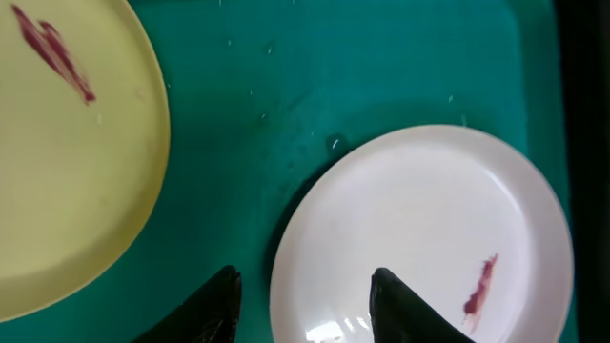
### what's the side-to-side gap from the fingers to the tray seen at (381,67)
4.6 cm to the right.

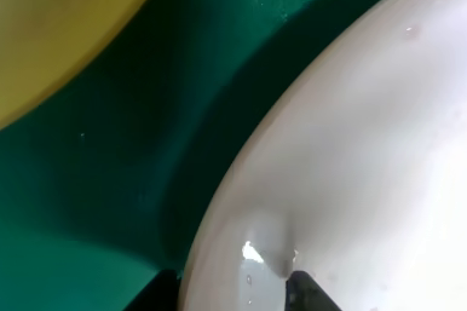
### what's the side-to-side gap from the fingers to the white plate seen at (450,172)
5.2 cm to the right.

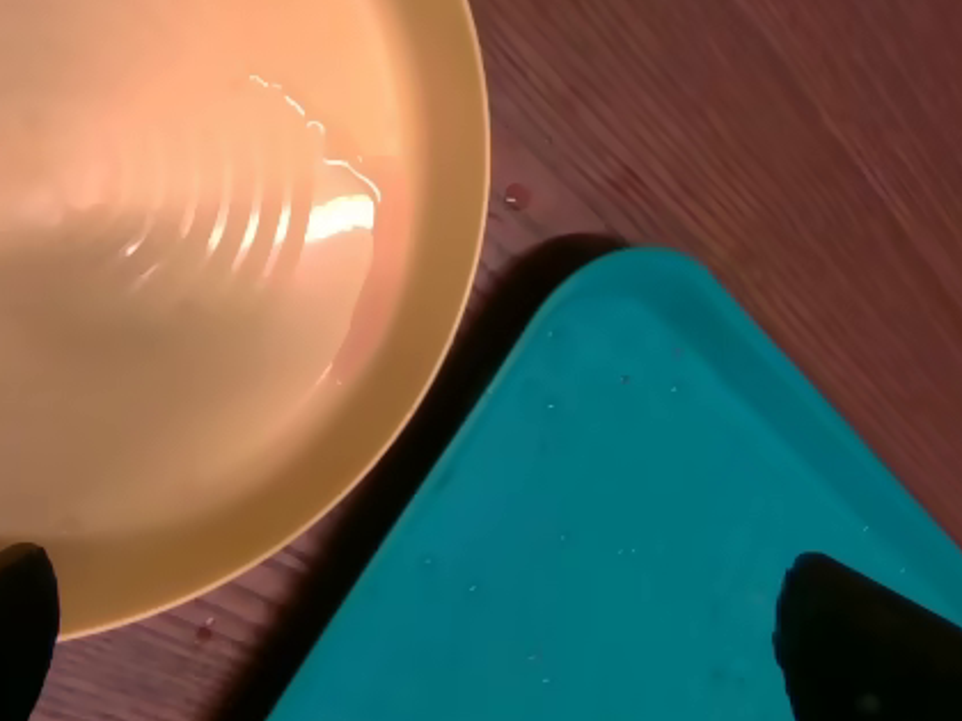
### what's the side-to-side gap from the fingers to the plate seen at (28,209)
8.2 cm to the left.

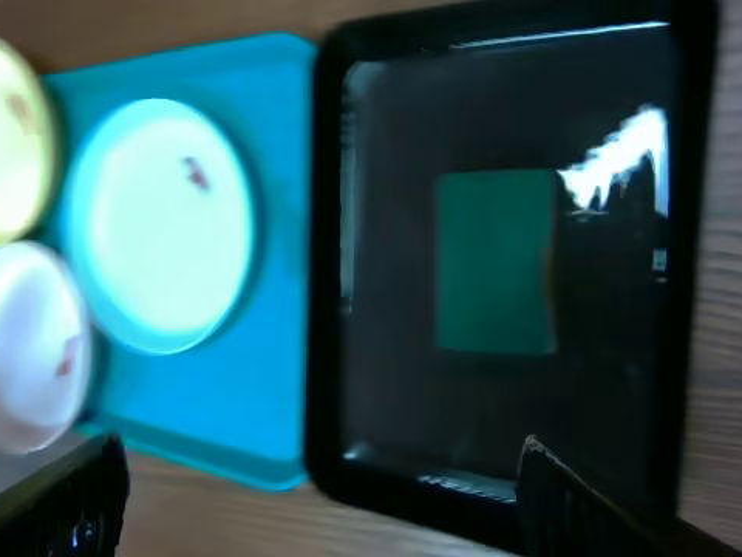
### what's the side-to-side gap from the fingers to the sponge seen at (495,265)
8.8 cm to the right.

